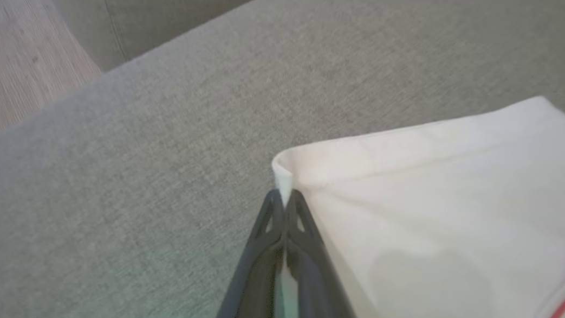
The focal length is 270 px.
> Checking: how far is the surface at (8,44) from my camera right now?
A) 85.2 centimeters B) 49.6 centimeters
B
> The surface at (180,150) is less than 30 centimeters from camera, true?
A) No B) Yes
B
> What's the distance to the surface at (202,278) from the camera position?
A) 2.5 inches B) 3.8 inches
B
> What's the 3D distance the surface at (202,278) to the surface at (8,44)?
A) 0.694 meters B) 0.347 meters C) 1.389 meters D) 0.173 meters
A
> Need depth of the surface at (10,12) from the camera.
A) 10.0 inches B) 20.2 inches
B
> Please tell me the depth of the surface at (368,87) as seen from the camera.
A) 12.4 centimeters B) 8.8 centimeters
A
